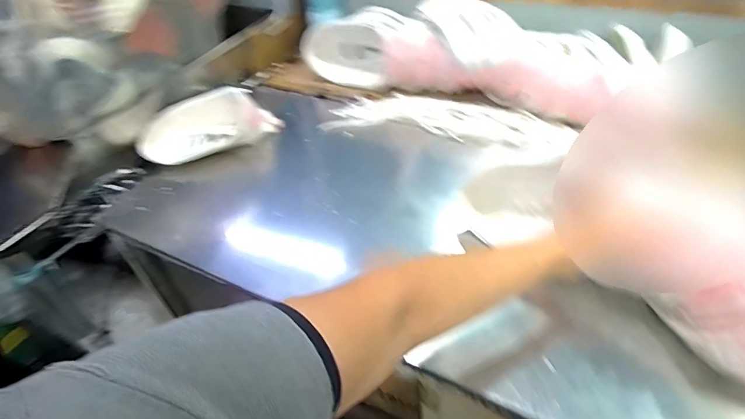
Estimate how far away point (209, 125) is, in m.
0.85
